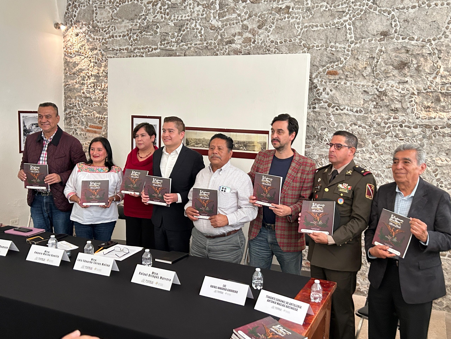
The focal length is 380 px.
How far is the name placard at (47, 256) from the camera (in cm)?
253.3
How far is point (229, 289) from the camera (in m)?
2.06
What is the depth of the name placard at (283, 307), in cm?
189.0
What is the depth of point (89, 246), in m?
2.66
